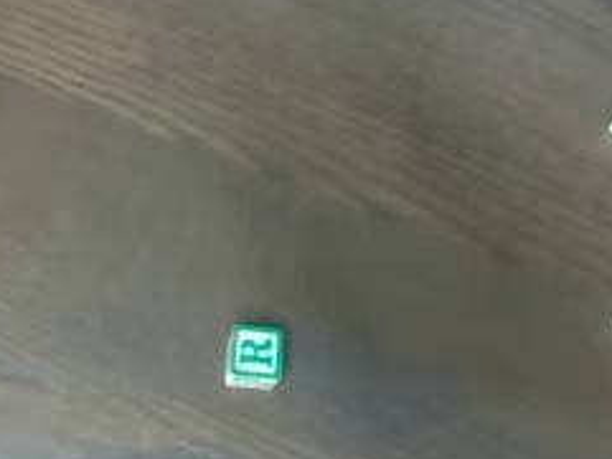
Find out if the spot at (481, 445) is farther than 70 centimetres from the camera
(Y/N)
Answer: N
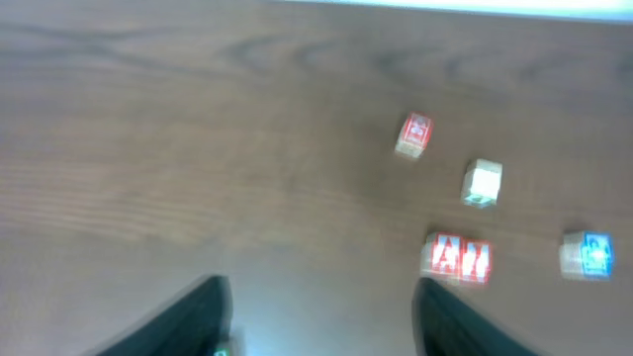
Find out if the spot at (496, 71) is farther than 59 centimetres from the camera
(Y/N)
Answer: N
